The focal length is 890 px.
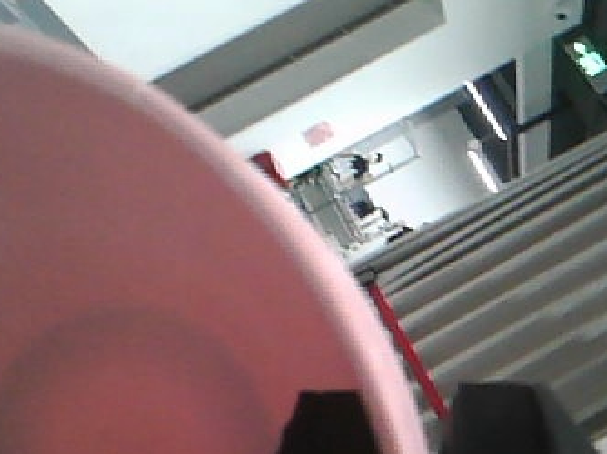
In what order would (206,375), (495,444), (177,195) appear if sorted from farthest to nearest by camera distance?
(206,375), (177,195), (495,444)

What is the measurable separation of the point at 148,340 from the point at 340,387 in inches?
1.67

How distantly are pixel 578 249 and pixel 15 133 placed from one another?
3.813 m

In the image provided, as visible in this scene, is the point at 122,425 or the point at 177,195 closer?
the point at 177,195

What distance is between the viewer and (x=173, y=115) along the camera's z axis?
0.353 ft

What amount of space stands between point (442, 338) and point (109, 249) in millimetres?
3731

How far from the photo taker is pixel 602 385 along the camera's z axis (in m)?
3.499

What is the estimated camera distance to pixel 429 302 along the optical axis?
392.2 centimetres

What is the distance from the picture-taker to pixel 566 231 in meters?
3.730

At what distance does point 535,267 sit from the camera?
3.781 meters

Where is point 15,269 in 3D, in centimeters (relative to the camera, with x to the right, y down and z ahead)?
(-4.8, 0.7, 15.7)

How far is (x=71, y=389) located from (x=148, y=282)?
0.025 m

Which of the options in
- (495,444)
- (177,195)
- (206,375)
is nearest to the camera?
(495,444)

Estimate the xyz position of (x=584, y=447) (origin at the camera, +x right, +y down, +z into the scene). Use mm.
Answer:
(30, 24, 95)

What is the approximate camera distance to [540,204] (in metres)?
3.901

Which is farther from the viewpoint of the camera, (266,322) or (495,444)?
(266,322)

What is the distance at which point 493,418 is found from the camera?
0.105 metres

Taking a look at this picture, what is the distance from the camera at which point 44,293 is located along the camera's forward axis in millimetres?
159

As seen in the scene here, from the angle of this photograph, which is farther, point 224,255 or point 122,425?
point 122,425

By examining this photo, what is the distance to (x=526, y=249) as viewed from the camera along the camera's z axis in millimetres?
3825

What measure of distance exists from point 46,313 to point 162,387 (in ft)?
0.077

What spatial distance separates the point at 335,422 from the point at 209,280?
0.157 ft

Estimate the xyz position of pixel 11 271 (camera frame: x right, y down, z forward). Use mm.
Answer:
(-48, 7, 157)
